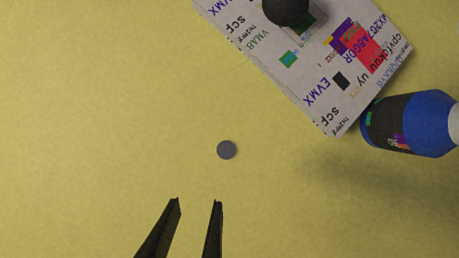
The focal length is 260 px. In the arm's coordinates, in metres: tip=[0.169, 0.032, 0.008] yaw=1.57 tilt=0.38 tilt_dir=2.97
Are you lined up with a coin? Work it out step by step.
Coin: at (226, 150)
Going straight down, the gripper lands at: (213, 173)
Gap right in the picture ≈ 0.012 m
Gap up in the picture ≈ 0.023 m
Picture right, in the arm's axes = (cos(yaw), sin(yaw)) = (cos(1.57), sin(1.57)) = (0.001, 1.000)
Picture up, in the arm's axes = (-sin(yaw), cos(yaw)) = (-1.000, 0.001)
Move = gap right * picture right + gap up * picture up = 0.012 * (0.001, 1.000) + 0.023 * (-1.000, 0.001) = (-0.023, 0.012) m
Goal = tip + move = (0.169, 0.032) + (-0.023, 0.012) = (0.146, 0.044) m
Distance to move = sqrt((-0.023)^2 + 0.012^2) = 0.026 m
Lined up (within 0.02 m)? 0.026 >= 0.02, so no
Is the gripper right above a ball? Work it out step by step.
Ball: at (285, 4)
Going straight down, the gripper lands at: (213, 173)
Gap right in the picture ≈ 0.057 m
Gap up in the picture ≈ 0.139 m
Picture right, in the arm's axes = (cos(yaw), sin(yaw)) = (cos(1.57), sin(1.57)) = (0.001, 1.000)
Picture up, in the arm's axes = (-sin(yaw), cos(yaw)) = (-1.000, 0.001)
Move = gap right * picture right + gap up * picture up = 0.057 * (0.001, 1.000) + 0.139 * (-1.000, 0.001) = (-0.139, 0.057) m
Goal = tip + move = (0.169, 0.032) + (-0.139, 0.057) = (0.030, 0.089) m
Distance to move = sqrt((-0.139)^2 + 0.057^2) = 0.150 m
Lined up (within 0.02 m)? 0.150 >= 0.02, so no
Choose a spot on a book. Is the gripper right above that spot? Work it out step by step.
Book: at (315, 49)
Going straight down, the gripper lands at: (213, 173)
Gap right in the picture ≈ 0.090 m
Gap up in the picture ≈ 0.115 m
Picture right, in the arm's axes = (cos(yaw), sin(yaw)) = (cos(1.57), sin(1.57)) = (0.001, 1.000)
Picture up, in the arm's axes = (-sin(yaw), cos(yaw)) = (-1.000, 0.001)
Move = gap right * picture right + gap up * picture up = 0.090 * (0.001, 1.000) + 0.115 * (-1.000, 0.001) = (-0.115, 0.090) m
Goal = tip + move = (0.169, 0.032) + (-0.115, 0.090) = (0.054, 0.122) m
Distance to move = sqrt((-0.115)^2 + 0.090^2) = 0.146 m
Lined up (within 0.02 m)? 0.146 >= 0.02, so no
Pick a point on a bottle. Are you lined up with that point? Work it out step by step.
Bottle: at (423, 123)
Going straight down, the gripper lands at: (213, 173)
Gap right in the picture ≈ 0.151 m
Gap up in the picture ≈ 0.050 m
Picture right, in the arm's axes = (cos(yaw), sin(yaw)) = (cos(1.57), sin(1.57)) = (0.001, 1.000)
Picture up, in the arm's axes = (-sin(yaw), cos(yaw)) = (-1.000, 0.001)
Move = gap right * picture right + gap up * picture up = 0.151 * (0.001, 1.000) + 0.050 * (-1.000, 0.001) = (-0.050, 0.151) m
Goal = tip + move = (0.169, 0.032) + (-0.050, 0.151) = (0.119, 0.183) m
Distance to move = sqrt((-0.050)^2 + 0.151^2) = 0.159 m
Lined up (within 0.02 m)? 0.159 >= 0.02, so no
